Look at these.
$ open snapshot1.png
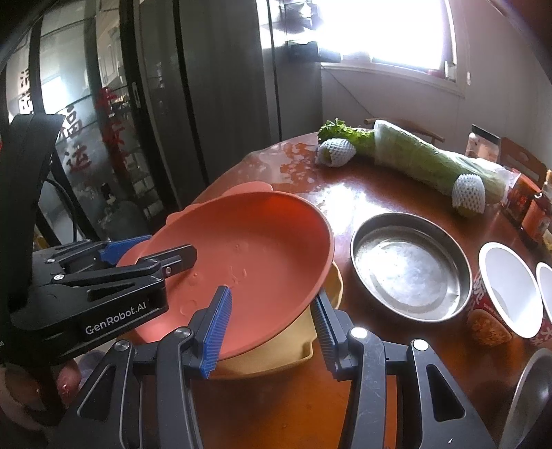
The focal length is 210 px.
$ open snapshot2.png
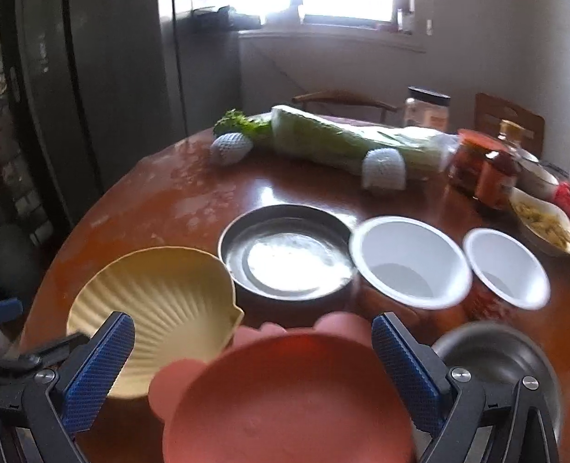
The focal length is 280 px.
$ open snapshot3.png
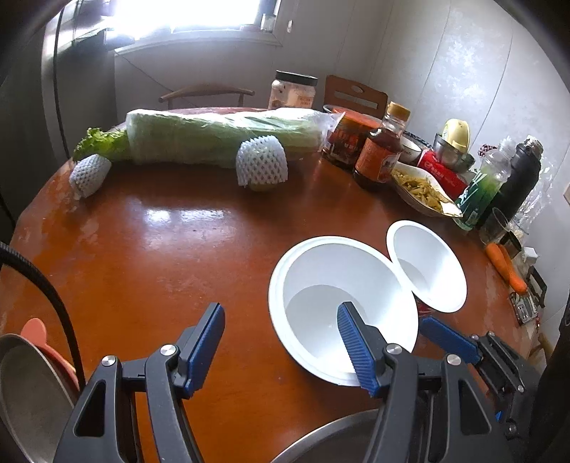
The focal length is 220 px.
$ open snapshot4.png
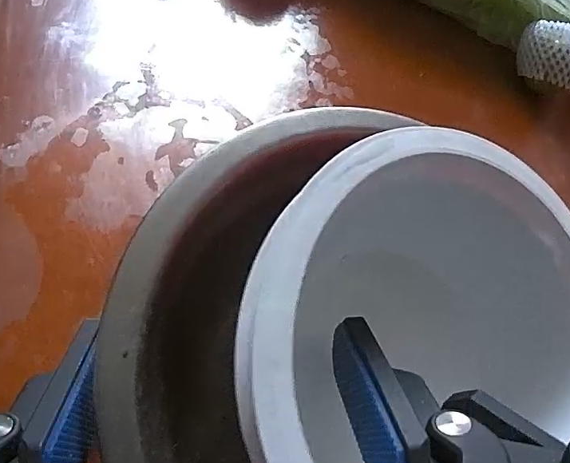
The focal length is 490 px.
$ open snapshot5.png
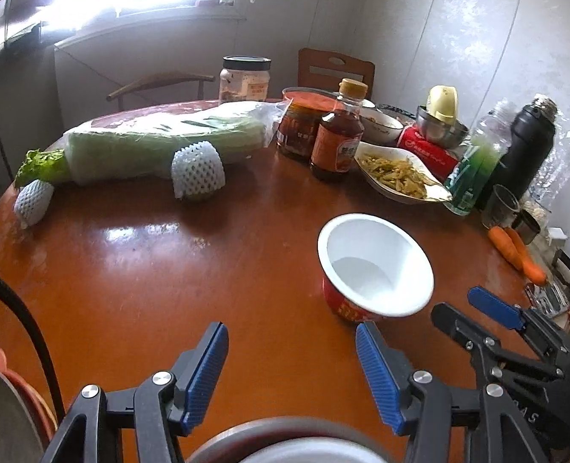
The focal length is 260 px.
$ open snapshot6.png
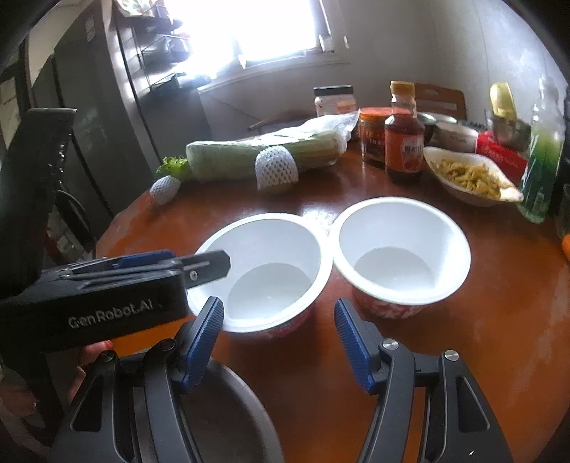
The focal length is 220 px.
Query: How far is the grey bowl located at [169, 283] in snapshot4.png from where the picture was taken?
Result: 10.7 cm
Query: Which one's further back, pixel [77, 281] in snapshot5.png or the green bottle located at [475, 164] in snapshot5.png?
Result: The green bottle located at [475, 164] in snapshot5.png
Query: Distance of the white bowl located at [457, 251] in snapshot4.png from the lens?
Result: 14.3 cm
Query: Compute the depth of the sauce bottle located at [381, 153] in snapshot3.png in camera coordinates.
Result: 28.3 cm
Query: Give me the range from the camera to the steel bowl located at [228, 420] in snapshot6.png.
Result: 10.9 cm
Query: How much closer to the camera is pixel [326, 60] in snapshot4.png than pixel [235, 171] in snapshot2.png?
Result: 15.3 cm
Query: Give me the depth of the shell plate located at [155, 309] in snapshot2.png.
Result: 22.2 cm
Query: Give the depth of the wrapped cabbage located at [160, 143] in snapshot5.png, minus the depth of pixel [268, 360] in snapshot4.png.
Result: 19.4 cm
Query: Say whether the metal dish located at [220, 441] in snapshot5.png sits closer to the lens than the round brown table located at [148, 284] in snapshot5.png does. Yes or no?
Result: Yes
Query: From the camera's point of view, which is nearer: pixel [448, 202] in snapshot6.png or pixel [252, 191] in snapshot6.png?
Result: Pixel [448, 202] in snapshot6.png
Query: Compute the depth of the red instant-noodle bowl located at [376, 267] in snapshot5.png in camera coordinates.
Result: 26.3 cm
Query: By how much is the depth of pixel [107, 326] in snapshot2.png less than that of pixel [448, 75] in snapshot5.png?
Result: 66.2 cm
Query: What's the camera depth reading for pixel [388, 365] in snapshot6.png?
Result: 6.7 cm
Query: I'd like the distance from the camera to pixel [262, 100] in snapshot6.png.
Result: 111.6 cm
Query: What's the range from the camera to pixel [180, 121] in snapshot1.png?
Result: 101.1 cm
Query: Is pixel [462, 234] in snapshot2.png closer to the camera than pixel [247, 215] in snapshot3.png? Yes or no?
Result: No
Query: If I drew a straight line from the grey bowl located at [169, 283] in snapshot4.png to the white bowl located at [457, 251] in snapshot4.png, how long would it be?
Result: 8.6 cm
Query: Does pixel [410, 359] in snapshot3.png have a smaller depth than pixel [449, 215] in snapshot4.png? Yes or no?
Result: Yes
